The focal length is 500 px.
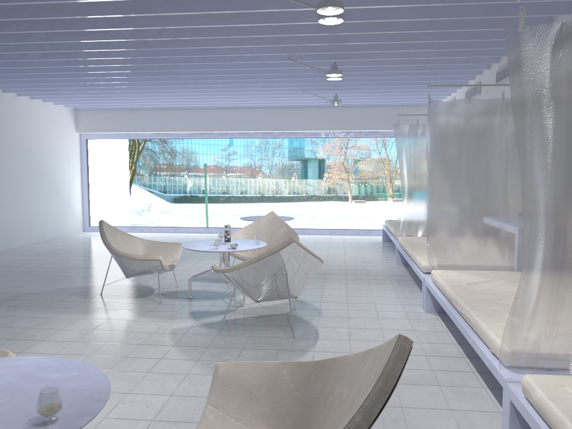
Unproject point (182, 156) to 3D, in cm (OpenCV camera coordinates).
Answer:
(-240, -134, 1149)

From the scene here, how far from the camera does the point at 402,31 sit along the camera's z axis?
14.2 feet

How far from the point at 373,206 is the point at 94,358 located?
8.55 meters

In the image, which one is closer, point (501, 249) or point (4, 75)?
point (501, 249)

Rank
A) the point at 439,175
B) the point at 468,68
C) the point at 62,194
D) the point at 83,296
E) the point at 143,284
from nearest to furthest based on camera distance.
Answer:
the point at 439,175 < the point at 83,296 < the point at 143,284 < the point at 468,68 < the point at 62,194

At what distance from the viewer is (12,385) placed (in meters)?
1.63

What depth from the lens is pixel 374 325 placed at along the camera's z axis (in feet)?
13.1

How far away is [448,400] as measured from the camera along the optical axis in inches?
106

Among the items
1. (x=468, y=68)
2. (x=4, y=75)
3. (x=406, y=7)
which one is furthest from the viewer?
(x=4, y=75)

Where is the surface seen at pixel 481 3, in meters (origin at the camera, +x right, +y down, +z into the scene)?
(1.41, -1.53, 3.59)

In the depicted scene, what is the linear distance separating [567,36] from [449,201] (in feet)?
7.72

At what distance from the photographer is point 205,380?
9.64 feet

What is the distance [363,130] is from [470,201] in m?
5.27

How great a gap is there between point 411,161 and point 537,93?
4.40m

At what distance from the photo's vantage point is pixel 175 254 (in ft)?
17.1

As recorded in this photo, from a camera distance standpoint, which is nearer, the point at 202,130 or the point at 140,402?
the point at 140,402

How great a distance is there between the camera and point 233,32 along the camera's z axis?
448 centimetres

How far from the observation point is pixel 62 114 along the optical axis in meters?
9.36

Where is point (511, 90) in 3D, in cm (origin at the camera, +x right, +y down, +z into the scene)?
(97, -53, 213)

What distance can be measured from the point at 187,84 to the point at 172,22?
290 centimetres

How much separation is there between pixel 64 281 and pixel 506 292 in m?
4.58

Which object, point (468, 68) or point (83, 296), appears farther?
point (468, 68)

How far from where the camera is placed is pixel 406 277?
228 inches
